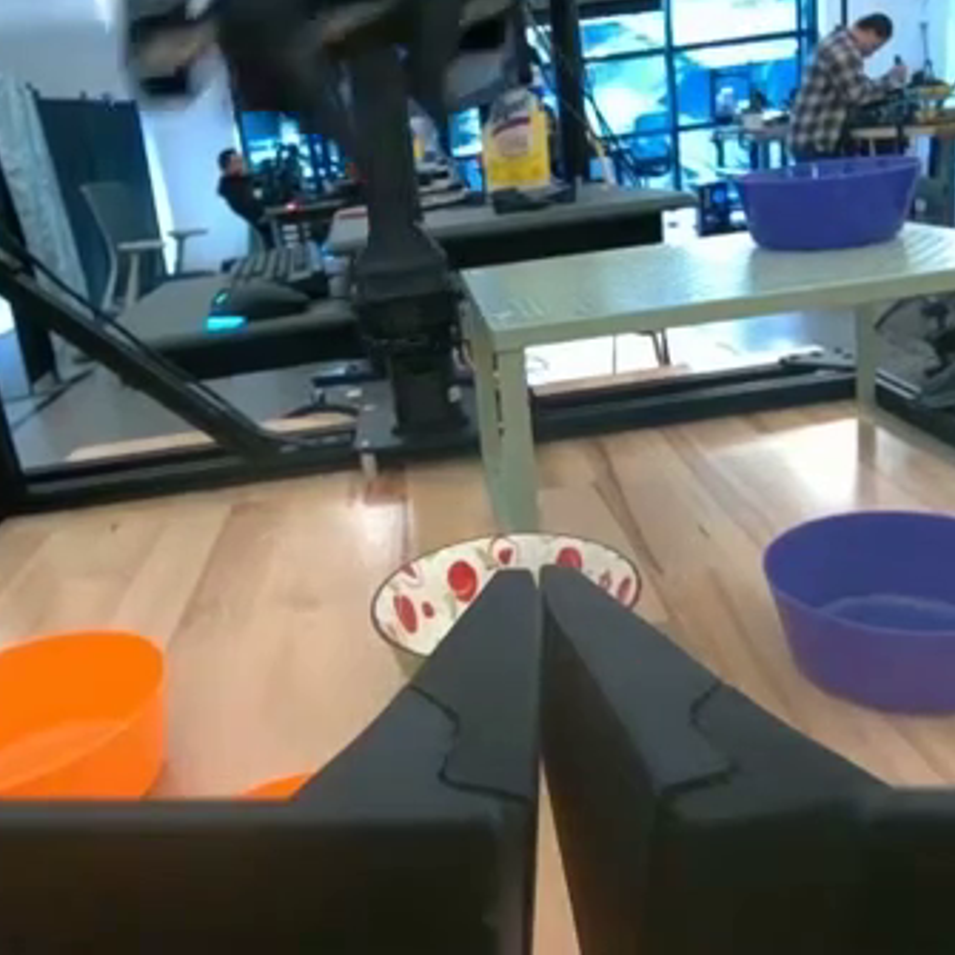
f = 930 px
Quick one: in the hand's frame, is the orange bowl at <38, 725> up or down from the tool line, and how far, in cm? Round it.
down: 22 cm
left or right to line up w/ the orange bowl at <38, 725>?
left
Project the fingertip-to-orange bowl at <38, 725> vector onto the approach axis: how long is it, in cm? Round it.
27 cm
